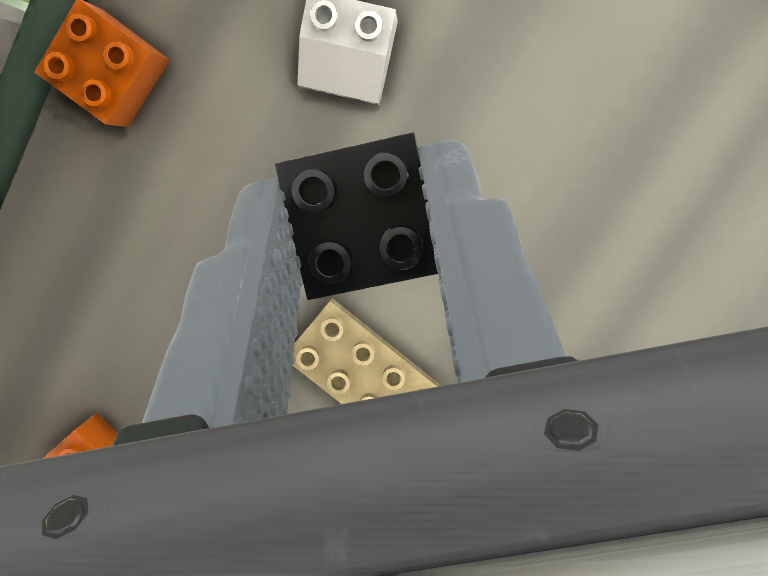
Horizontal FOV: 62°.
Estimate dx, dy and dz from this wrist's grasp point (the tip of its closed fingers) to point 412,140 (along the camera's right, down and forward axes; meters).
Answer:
(0.012, -0.011, -0.011)

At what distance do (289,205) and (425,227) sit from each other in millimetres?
31

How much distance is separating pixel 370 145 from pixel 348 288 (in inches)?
1.27

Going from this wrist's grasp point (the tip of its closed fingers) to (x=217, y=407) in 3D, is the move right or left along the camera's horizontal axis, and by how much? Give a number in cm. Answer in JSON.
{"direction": "left", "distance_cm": 1.8}

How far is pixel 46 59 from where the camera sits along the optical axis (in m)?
0.232

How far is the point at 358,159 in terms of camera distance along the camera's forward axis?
0.464 ft

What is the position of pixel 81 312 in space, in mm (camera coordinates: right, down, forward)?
(-129, 10, 274)

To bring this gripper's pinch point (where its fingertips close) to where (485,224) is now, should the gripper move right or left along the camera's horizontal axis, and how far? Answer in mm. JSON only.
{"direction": "right", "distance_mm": 23}

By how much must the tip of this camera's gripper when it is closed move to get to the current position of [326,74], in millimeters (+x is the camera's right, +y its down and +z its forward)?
(-15, -58, 87)

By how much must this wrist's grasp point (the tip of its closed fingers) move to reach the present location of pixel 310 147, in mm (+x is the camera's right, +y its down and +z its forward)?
(-23, -35, 104)

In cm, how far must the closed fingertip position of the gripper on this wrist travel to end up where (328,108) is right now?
11.3

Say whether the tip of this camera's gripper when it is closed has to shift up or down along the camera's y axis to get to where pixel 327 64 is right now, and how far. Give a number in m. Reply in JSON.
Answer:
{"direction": "up", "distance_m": 0.061}

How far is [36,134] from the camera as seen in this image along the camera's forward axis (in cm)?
26.1

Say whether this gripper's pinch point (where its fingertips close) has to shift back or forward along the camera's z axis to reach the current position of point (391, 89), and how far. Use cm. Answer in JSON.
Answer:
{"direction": "forward", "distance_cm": 9.8}

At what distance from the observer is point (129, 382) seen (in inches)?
11.00

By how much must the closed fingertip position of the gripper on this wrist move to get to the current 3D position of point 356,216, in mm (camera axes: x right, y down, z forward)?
(0, 5, -8)

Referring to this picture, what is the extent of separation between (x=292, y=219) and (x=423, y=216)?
29 mm

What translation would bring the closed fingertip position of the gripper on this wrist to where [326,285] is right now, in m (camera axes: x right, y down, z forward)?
(-0.007, 0.020, -0.004)

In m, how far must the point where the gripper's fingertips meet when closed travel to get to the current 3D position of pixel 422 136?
0.110

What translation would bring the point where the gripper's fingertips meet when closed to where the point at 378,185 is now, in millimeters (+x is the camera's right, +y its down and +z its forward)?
(5, -1, -10)
